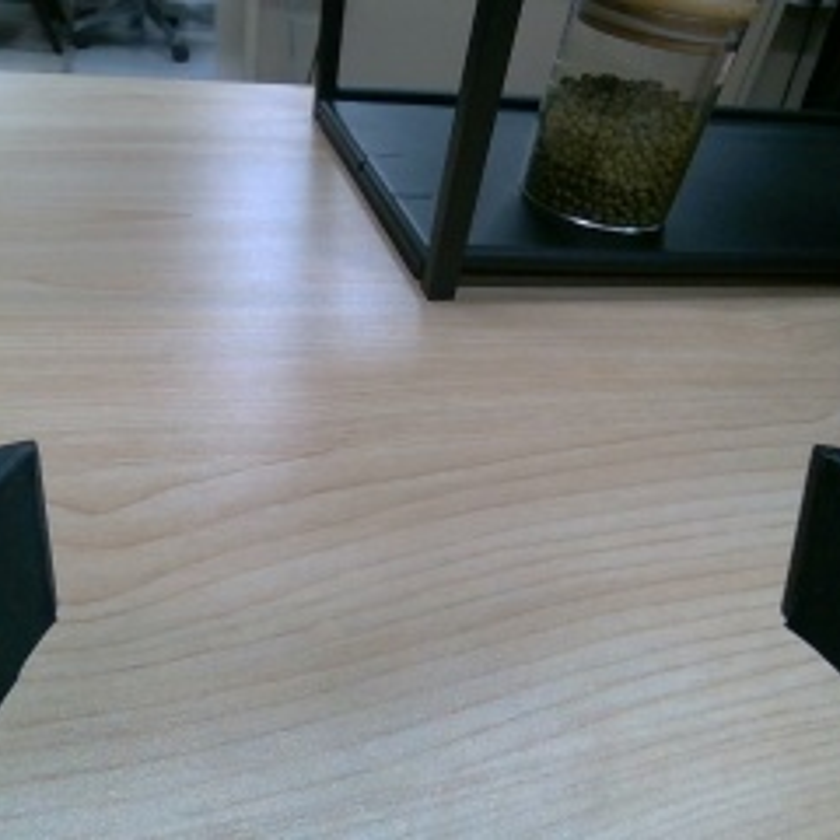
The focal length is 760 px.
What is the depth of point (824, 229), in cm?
33.9
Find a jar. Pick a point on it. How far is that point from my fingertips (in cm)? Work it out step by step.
Where the fingertips would meet: pixel (411, 470), depth ~ 11.4 cm
Jar: pixel (649, 50), depth ~ 27.2 cm
Forward = object depth - fingertip depth = 27.2 - 11.4 = 15.8 cm
Right of the fingertips ~ 9.9 cm
Down from the fingertips ~ -14.1 cm
Distance = sqrt(forward**2 + right**2 + down**2) = sqrt(15.8**2 + 9.9**2 + (-14.1)**2) = 23.4 cm
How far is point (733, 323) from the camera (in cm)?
27.7
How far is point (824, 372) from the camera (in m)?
0.257
